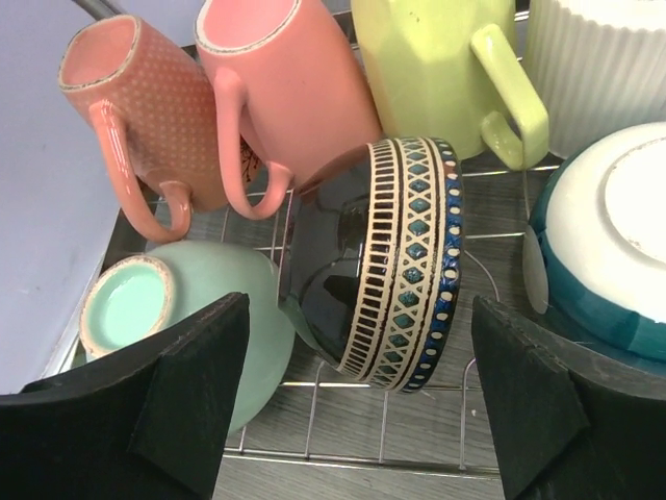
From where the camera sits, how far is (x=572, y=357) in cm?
8.7

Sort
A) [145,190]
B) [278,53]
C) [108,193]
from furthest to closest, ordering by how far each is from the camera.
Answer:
[108,193] > [145,190] > [278,53]

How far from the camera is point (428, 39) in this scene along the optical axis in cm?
18.8

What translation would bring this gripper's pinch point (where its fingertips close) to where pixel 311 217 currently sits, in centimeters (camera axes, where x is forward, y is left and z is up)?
(2.1, 1.7, 3.1)

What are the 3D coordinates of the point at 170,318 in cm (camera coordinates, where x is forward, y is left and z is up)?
(20.7, 7.3, -3.1)

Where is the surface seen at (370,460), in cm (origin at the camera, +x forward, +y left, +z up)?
(25.2, -2.2, -11.9)

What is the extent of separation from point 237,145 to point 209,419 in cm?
14.9

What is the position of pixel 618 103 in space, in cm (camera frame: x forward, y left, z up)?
(18.6, -12.4, 6.4)

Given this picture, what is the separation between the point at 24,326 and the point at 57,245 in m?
0.073

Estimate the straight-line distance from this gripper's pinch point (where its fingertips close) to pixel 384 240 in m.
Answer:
0.025

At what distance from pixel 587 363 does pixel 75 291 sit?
1.472ft

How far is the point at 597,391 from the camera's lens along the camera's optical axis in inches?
2.65

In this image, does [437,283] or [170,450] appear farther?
[437,283]

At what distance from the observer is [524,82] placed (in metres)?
0.192

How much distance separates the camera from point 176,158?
0.858ft

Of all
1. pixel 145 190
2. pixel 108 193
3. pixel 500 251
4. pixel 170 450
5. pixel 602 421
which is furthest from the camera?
pixel 108 193

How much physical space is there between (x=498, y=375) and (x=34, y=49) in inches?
16.81

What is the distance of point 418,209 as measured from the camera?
0.518 ft

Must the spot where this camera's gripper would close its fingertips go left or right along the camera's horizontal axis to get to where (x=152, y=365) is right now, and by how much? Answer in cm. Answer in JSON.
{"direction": "left", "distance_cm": 4.4}

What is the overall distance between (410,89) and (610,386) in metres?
0.174

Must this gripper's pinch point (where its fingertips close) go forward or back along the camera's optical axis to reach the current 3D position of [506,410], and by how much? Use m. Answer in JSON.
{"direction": "back", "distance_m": 0.039}

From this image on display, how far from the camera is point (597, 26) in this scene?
0.163 m

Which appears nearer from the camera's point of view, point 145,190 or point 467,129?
point 467,129

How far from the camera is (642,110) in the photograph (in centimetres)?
18.6

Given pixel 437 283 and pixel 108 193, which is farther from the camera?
pixel 108 193

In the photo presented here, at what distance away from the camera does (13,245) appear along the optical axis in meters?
0.383

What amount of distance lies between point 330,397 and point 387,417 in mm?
39
